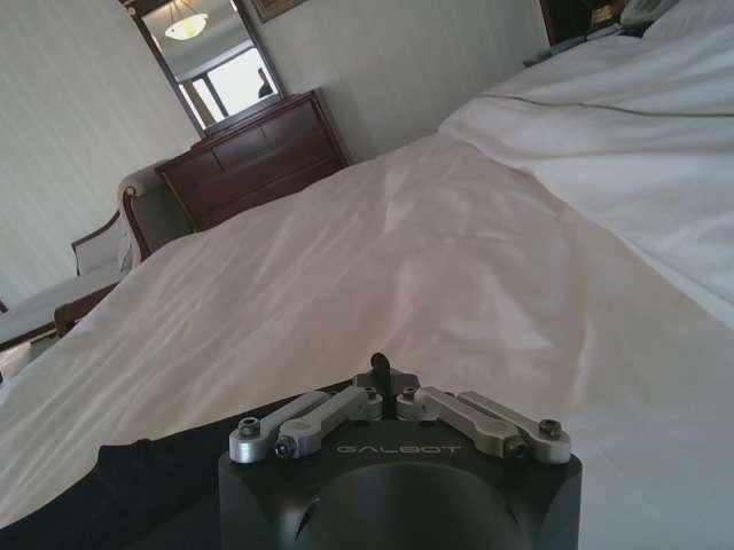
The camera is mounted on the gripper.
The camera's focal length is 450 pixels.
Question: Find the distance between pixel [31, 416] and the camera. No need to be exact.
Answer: 28 inches

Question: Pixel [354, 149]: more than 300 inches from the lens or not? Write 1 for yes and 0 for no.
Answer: 0

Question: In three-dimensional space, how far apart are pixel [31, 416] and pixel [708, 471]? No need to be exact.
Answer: 34 inches

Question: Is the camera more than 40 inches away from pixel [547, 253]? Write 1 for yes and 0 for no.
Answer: 0

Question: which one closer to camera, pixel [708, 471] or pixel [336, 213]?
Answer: Pixel [708, 471]

